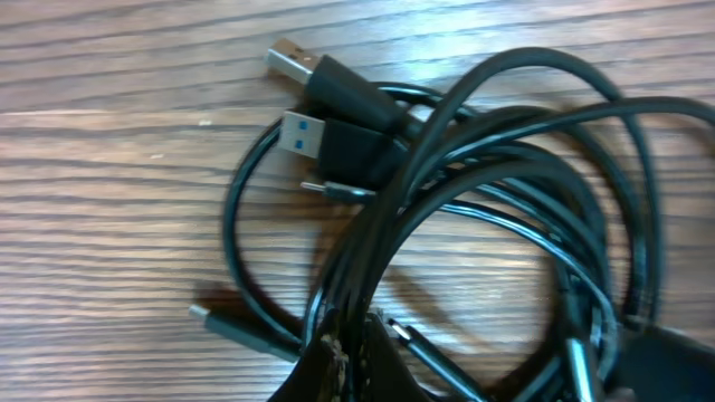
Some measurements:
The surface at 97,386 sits 13.4 centimeters from the camera.
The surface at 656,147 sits 12.1 centimeters from the camera.
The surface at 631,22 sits 11.2 centimeters from the camera.
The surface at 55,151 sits 11.5 centimeters from the camera.
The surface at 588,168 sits 12.2 centimeters from the camera.
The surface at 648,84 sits 11.7 centimeters from the camera.
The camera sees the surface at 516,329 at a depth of 13.5 centimeters.
